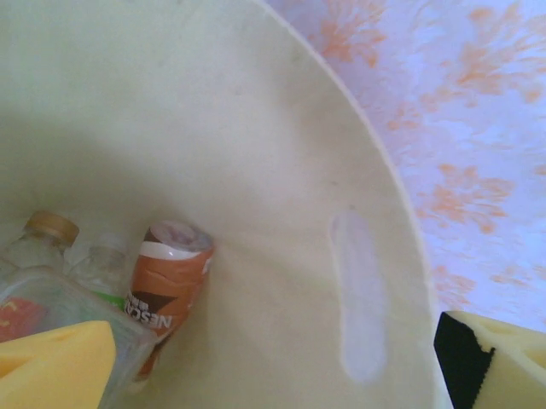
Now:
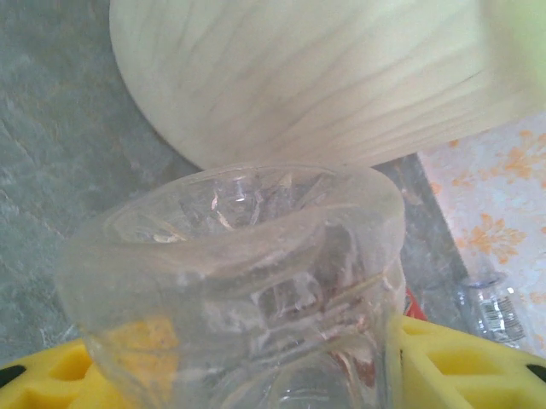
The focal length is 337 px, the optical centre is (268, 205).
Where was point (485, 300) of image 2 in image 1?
out of view
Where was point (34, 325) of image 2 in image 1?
out of view
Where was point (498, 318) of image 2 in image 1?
out of view
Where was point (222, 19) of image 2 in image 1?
out of view
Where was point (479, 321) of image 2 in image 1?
out of view
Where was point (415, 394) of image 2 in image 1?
on the gripper
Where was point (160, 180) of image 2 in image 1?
out of view
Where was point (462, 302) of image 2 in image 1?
out of view
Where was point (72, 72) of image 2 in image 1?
out of view
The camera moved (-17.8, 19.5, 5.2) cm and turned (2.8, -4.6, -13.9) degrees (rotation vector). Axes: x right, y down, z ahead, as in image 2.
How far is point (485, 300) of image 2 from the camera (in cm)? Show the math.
Same point in image 1: out of view, so can't triangulate
Estimated depth ≈ 32.6 cm
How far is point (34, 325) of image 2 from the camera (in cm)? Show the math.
Same point in image 1: out of view, so can't triangulate
Estimated depth ≈ 16.1 cm
